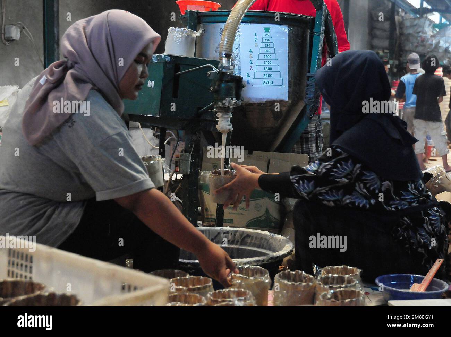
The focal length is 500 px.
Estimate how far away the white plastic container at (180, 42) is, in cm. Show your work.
Edges: (165, 40), (195, 44)
Actual size ≈ 20.9 cm
Size in pixels = √((195 - 165)² + (44 - 40)²) = 30 px
Distance = focal length · actual size / size in pixels = 500 · 20.9 / 30 = 348.3 cm
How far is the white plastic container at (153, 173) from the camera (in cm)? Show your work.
Edges: (147, 155), (162, 188)
Actual size ≈ 21.1 cm
Size in pixels = √((162 - 147)² + (188 - 155)²) = 36 px
Distance = focal length · actual size / size in pixels = 500 · 21.1 / 36 = 293.1 cm
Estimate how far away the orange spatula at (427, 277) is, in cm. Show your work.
Edges: (443, 259), (412, 291)
Actual size ≈ 19.0 cm
Size in pixels = √((443 - 412)² + (291 - 259)²) = 45 px
Distance = focal length · actual size / size in pixels = 500 · 19.0 / 45 = 211.1 cm
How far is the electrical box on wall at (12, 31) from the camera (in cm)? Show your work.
Edges: (4, 32), (20, 32)
Actual size ≈ 18.8 cm
Size in pixels = 20 - 4 = 16 px
Distance = focal length · actual size / size in pixels = 500 · 18.8 / 16 = 587.5 cm
